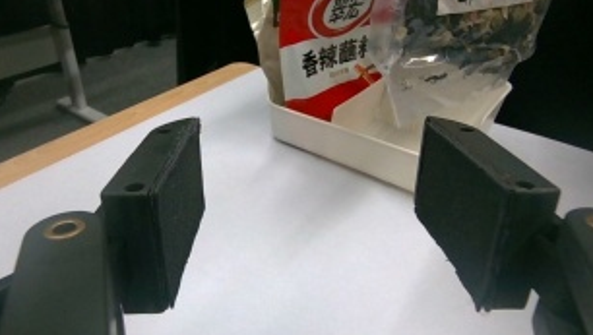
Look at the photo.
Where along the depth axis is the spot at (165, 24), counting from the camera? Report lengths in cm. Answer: around 264.0 cm
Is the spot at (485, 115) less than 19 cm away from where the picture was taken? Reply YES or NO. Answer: NO
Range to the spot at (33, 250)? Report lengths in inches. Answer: around 2.6 in
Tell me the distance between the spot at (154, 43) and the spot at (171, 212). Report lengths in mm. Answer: around 2818 mm
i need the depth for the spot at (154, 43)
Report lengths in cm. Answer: around 264.1 cm
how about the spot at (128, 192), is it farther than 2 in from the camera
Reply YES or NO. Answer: YES
